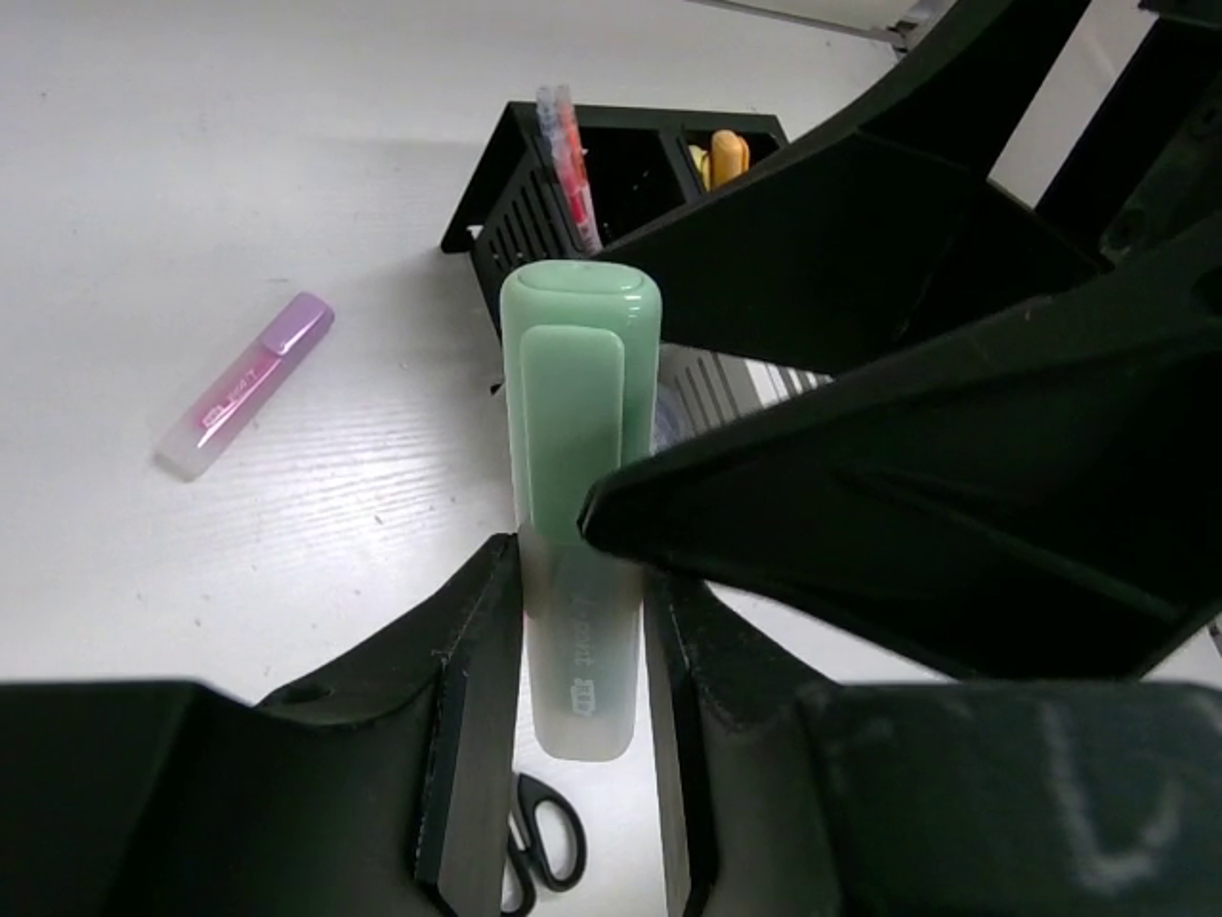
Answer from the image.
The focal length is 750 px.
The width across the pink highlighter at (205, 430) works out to 23mm.
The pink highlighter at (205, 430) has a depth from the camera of 369mm.
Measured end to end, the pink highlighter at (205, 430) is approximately 116mm.
